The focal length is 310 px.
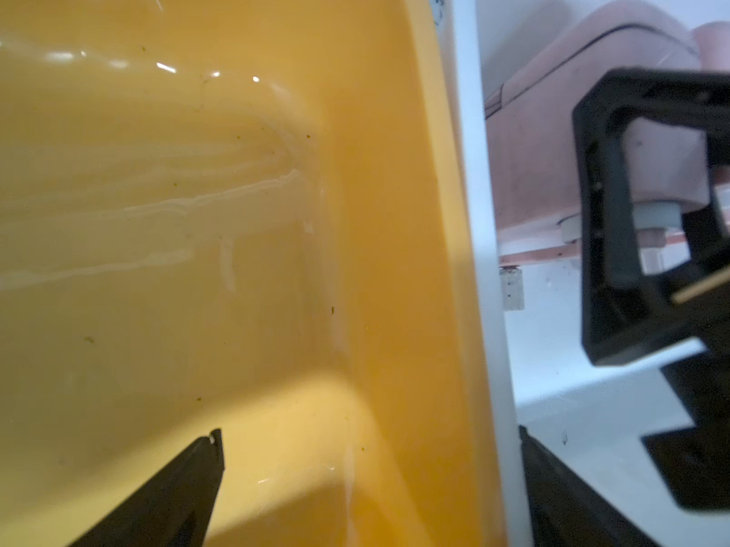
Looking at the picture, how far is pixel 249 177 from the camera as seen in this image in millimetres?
121

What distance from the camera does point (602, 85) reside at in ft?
0.258

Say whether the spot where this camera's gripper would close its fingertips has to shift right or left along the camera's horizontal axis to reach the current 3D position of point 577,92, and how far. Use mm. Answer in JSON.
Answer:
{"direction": "right", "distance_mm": 62}

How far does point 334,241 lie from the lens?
0.429 feet

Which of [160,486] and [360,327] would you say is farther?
[360,327]

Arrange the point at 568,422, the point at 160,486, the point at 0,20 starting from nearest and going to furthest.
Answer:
the point at 160,486 < the point at 0,20 < the point at 568,422

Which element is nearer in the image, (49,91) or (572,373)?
(49,91)

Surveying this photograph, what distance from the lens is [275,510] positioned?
11.6 cm

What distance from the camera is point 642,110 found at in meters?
0.075

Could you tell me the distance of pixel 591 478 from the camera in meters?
0.178

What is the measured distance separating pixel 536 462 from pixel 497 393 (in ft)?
0.083

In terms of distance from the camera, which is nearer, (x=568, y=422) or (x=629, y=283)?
(x=629, y=283)

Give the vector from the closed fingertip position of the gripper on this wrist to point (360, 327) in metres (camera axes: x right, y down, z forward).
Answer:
(0.000, -0.030, 0.033)

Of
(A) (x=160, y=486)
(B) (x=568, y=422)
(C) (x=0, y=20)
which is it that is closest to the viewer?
(A) (x=160, y=486)

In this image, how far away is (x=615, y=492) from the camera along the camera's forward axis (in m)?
0.185

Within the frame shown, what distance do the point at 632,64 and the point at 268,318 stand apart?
0.133 metres

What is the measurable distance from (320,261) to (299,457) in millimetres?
74

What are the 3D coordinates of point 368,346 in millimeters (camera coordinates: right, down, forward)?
(1, 28, 124)

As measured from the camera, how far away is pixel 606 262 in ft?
0.246

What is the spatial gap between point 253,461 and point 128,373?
53mm

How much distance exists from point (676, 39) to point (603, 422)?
186mm

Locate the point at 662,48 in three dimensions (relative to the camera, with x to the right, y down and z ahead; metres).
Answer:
(0.077, -0.055, 0.081)

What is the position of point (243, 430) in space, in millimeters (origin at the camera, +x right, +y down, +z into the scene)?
(-46, 56, 114)

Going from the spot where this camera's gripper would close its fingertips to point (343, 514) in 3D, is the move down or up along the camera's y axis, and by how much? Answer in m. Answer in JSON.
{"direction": "down", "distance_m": 0.042}

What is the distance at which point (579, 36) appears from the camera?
3.43 inches

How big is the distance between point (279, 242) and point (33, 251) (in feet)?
0.251

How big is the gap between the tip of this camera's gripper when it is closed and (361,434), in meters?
0.037
